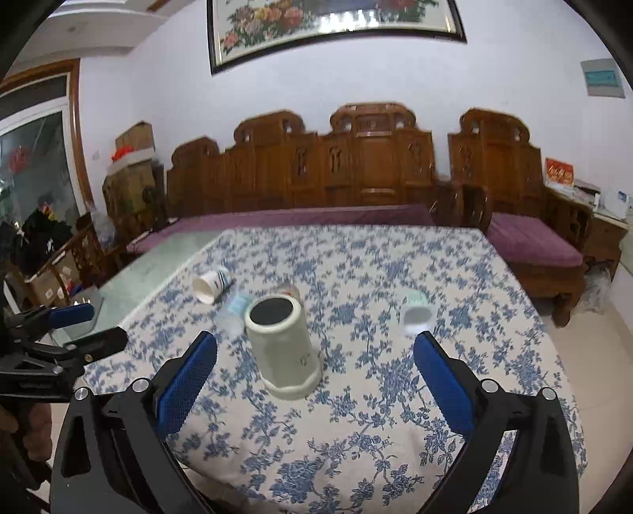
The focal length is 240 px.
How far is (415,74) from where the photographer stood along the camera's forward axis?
40.54 inches

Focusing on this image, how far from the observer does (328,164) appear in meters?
1.402

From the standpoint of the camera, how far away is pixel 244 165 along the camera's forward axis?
1561 mm

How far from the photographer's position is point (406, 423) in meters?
0.247

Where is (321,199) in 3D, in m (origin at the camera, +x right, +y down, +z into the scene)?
(0.039, -0.418, 1.470)

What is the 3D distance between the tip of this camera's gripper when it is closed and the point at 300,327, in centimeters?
14.8

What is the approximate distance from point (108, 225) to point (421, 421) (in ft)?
7.230

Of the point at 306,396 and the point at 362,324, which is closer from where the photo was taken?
the point at 306,396

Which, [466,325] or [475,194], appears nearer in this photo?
[466,325]

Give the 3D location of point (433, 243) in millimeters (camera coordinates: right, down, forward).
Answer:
(351, -68, 664)

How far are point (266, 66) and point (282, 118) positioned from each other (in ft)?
1.442

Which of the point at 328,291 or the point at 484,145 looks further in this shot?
the point at 484,145

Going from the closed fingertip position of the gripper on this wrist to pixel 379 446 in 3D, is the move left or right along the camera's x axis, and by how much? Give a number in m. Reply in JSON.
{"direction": "right", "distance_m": 0.076}

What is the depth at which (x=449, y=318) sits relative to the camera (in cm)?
39.7

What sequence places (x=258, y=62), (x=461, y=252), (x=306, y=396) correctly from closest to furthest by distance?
(x=306, y=396), (x=461, y=252), (x=258, y=62)

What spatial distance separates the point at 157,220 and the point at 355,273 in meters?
1.916

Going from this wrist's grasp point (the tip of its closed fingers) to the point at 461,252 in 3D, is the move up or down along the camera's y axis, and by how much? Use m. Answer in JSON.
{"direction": "up", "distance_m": 0.075}

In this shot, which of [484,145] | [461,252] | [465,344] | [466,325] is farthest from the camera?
[484,145]

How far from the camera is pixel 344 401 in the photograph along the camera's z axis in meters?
0.295

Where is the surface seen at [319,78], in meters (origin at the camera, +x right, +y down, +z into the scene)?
(0.023, -1.191, 1.201)

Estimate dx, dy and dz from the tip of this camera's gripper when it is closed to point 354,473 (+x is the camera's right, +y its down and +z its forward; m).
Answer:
(0.044, 0.200, 0.071)

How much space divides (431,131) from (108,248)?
8.026 ft

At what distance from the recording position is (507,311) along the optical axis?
1.226 ft

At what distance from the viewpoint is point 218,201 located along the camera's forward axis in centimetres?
170.1

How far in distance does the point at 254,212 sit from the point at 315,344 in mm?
1369

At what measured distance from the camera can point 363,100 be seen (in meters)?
1.210

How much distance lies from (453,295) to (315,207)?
3.806 feet
